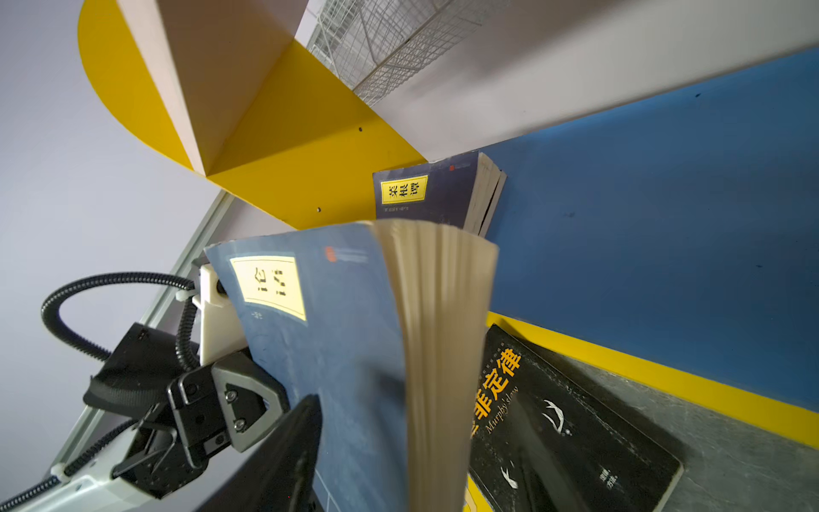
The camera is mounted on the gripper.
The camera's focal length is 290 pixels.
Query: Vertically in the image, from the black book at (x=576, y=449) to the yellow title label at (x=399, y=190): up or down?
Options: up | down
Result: up
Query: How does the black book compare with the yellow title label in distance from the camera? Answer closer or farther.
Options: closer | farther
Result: closer
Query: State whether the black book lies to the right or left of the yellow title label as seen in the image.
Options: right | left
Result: right
